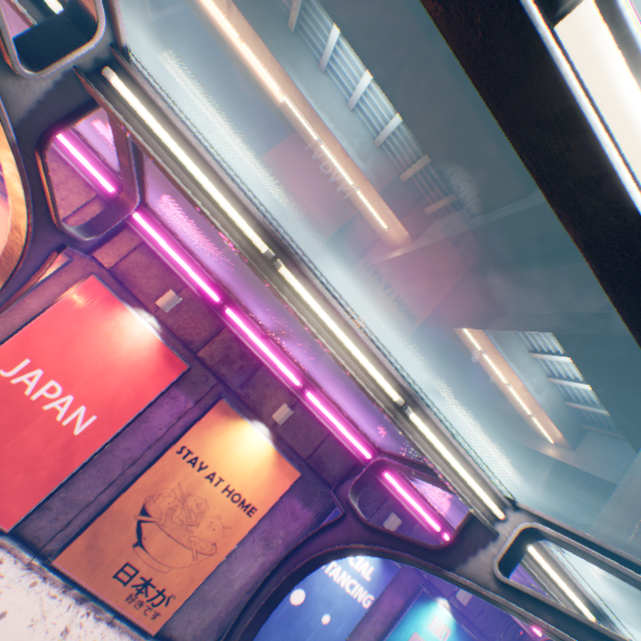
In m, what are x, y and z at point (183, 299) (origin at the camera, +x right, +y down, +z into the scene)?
(-2.95, -0.44, 6.91)

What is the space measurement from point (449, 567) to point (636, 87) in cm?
538

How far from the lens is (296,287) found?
349cm

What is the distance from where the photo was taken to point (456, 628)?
29.1ft

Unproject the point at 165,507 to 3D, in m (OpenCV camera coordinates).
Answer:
(-3.26, 3.93, 6.74)

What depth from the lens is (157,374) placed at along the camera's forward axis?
668 centimetres

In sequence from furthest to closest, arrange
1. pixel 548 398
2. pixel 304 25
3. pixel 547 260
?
1. pixel 548 398
2. pixel 304 25
3. pixel 547 260

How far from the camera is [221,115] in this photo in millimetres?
27266

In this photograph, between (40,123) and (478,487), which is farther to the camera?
(478,487)

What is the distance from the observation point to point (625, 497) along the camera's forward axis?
1081cm

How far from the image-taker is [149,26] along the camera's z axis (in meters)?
25.3

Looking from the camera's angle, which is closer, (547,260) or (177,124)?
(177,124)

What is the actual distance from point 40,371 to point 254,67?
13.9 meters

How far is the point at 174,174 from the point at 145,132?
46 cm

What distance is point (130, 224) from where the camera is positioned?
568 centimetres

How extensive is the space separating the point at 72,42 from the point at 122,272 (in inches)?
181

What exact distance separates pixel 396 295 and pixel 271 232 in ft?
42.5

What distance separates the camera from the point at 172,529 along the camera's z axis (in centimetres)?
679

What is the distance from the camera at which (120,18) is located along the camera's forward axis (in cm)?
271

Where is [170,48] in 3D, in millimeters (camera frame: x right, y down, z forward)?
(-11986, -21768, 25656)

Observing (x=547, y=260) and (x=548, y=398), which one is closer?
(x=547, y=260)

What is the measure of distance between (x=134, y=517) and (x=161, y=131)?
719cm

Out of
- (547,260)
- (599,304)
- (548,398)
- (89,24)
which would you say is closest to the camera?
(89,24)
